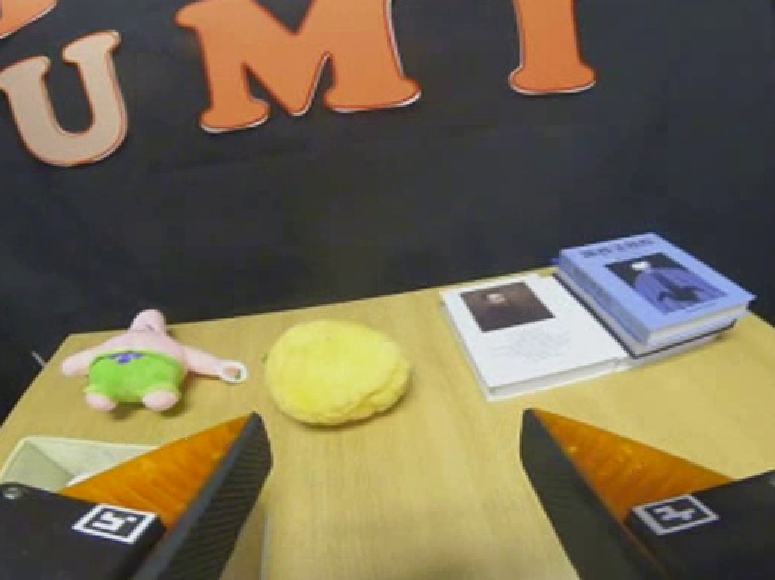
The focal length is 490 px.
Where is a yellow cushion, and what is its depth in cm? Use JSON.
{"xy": [335, 363], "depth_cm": 50.4}
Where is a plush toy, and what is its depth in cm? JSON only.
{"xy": [140, 363], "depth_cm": 54.4}
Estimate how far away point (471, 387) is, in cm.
57.7
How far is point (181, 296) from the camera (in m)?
0.910
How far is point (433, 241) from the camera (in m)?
0.902
